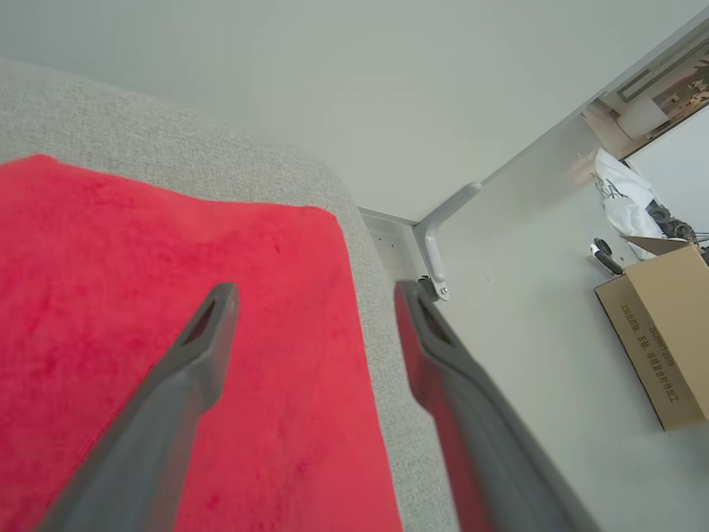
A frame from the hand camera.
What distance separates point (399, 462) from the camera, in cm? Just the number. 22.8
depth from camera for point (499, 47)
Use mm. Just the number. 597
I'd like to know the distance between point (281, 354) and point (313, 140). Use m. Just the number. 0.593
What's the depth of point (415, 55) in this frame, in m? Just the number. 0.595
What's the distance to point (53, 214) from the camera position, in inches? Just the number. 4.7
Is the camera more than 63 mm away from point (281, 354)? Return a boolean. True
